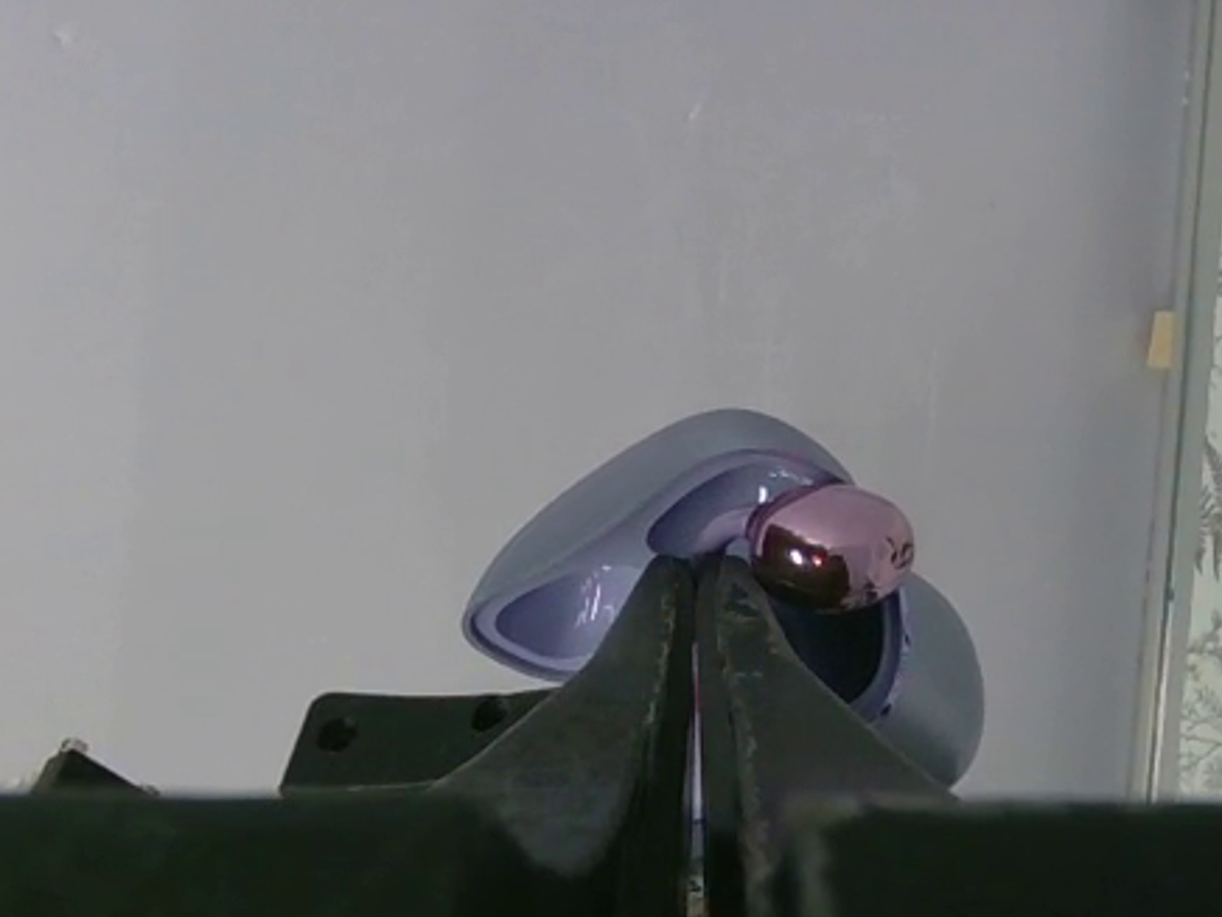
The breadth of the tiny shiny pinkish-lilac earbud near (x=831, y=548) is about 1.9 centimeters.
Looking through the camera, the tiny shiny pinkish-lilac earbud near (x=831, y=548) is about 14.1 centimeters away.
